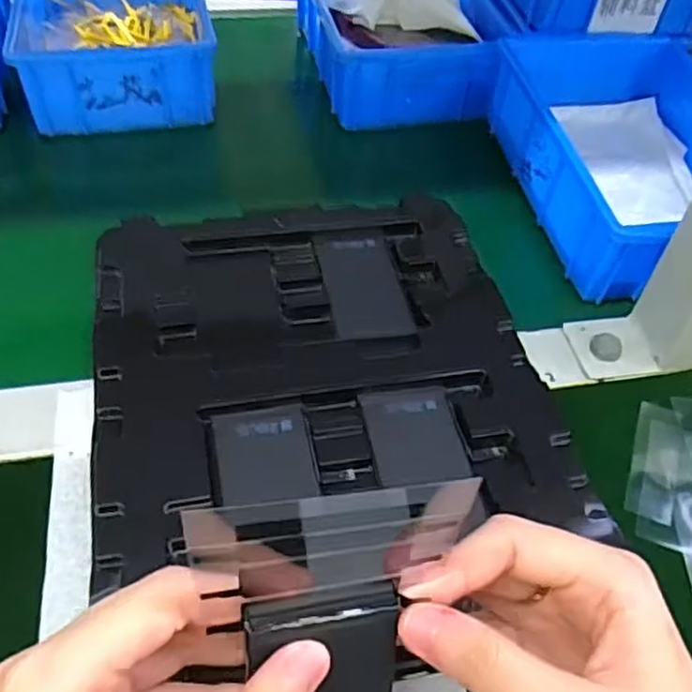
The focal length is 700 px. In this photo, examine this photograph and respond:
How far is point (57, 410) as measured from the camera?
1.141 ft

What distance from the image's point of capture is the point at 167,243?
0.41 meters

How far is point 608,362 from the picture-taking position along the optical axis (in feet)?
1.26

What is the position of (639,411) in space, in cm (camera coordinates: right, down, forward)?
(15.3, 3.4, 36.7)

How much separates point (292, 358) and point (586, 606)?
0.654 ft

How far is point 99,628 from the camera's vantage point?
185 mm

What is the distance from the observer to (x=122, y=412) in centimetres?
33.9

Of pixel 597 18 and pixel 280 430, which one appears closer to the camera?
pixel 280 430

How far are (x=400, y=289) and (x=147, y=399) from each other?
154 mm

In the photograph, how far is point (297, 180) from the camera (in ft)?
1.83

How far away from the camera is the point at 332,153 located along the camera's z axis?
55.0cm

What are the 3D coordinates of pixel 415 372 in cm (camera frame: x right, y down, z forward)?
(3.6, 1.4, 36.3)

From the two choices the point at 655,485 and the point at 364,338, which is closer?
the point at 655,485

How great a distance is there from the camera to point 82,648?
18.0 cm

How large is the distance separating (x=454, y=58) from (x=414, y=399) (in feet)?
0.89

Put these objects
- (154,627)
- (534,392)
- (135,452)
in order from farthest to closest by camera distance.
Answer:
(534,392) > (135,452) > (154,627)

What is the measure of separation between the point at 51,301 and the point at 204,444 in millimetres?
313

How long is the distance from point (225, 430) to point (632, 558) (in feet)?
0.62

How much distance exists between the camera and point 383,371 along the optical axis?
0.36 metres

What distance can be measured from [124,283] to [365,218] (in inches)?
6.04

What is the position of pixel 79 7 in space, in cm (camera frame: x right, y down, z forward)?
(-23.1, -29.3, 61.0)

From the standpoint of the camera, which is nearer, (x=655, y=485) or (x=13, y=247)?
(x=655, y=485)

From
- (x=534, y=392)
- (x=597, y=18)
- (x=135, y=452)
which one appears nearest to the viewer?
(x=135, y=452)
